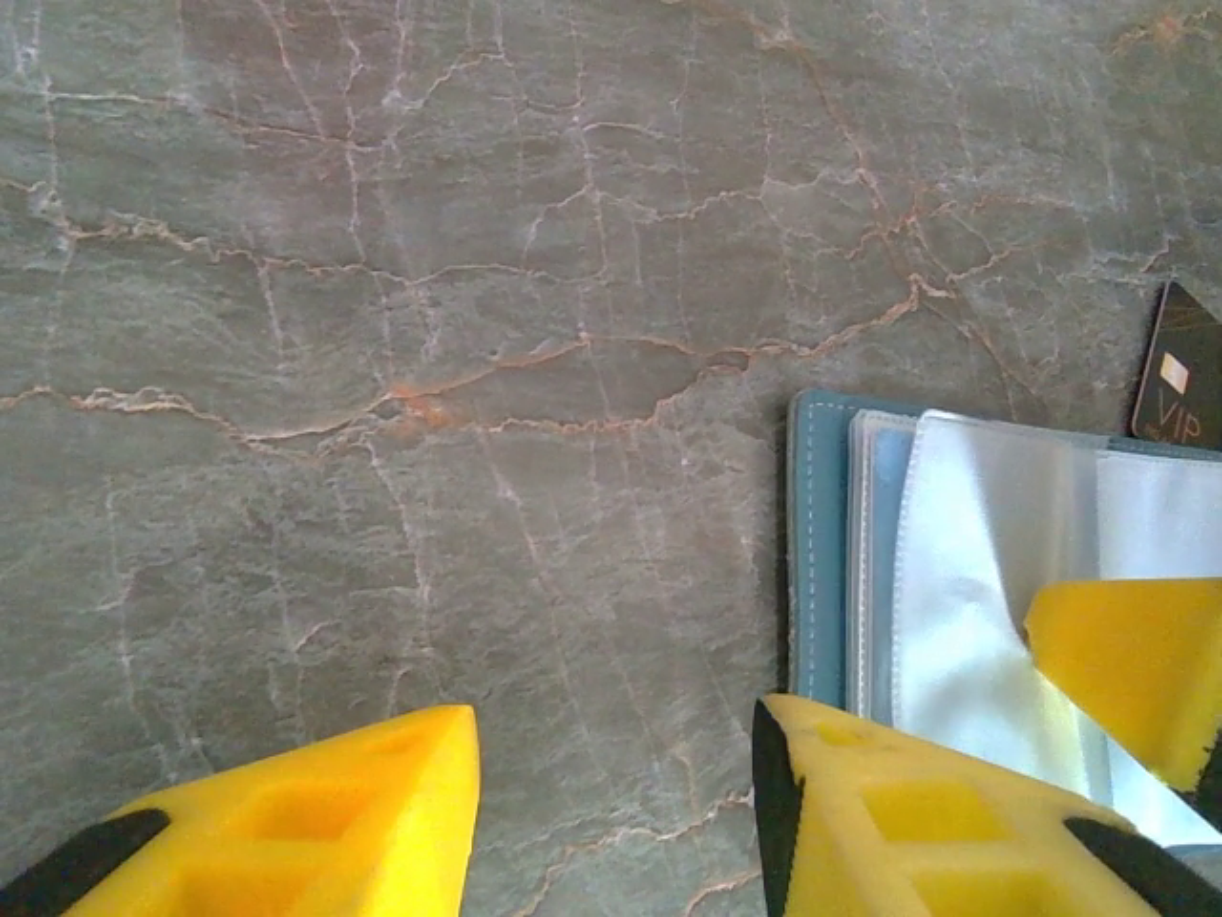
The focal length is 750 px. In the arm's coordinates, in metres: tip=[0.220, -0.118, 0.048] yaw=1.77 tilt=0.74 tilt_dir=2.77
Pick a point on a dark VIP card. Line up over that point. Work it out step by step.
Dark VIP card: at (1177, 409)
Where the gripper would land: (511, 694)
Gap right in the image: about 0.194 m
Gap up in the image: about 0.064 m
Image right, in the arm's axes = (cos(yaw), sin(yaw)) = (cos(1.77), sin(1.77)) = (-0.198, 0.980)
Image up, in the arm's axes = (-sin(yaw), cos(yaw)) = (-0.980, -0.198)
Move = gap right * image right + gap up * image up = 0.194 * (-0.198, 0.980) + 0.064 * (-0.980, -0.198) = (-0.101, 0.177) m
New position = tip + move = (0.220, -0.118) + (-0.101, 0.177) = (0.119, 0.059) m
Length of the move = sqrt((-0.101)^2 + 0.177^2) = 0.204 m
Lined up to begin with (within 0.02 m)? 0.204 >= 0.02, so no
